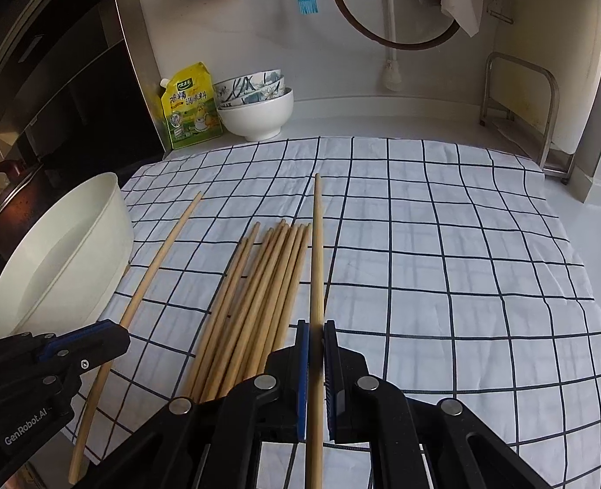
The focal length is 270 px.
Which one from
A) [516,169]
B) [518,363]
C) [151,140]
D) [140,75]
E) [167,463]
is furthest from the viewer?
[151,140]

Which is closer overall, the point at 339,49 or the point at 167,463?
the point at 167,463

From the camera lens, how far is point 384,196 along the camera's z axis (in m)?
0.28

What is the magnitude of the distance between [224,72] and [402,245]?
19.24 inches

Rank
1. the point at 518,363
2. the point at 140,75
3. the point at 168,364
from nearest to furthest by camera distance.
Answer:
1. the point at 518,363
2. the point at 168,364
3. the point at 140,75

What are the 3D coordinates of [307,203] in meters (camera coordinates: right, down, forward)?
(0.008, -0.044, 0.288)

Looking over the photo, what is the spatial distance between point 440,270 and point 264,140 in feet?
1.23

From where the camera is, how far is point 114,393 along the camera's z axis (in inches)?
6.22

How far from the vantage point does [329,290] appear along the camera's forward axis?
203 millimetres

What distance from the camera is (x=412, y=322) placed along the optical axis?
17.1 centimetres

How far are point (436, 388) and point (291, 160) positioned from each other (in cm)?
31.8

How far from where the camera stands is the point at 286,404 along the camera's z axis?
0.212ft

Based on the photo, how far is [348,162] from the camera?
1.095ft

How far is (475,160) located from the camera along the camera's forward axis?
11.07 inches

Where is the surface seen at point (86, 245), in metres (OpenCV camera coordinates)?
(-0.195, -0.005, 0.187)

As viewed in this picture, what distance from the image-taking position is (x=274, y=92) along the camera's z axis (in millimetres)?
383

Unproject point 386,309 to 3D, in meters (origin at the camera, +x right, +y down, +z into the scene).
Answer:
(0.062, 0.046, 0.182)

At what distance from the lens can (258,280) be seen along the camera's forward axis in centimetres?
21.3

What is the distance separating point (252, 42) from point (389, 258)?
1.574 ft

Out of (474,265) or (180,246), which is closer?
(474,265)

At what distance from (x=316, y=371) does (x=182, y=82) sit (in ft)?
1.98

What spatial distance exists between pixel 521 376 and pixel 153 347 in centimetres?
28.3

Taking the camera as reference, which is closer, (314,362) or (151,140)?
(314,362)
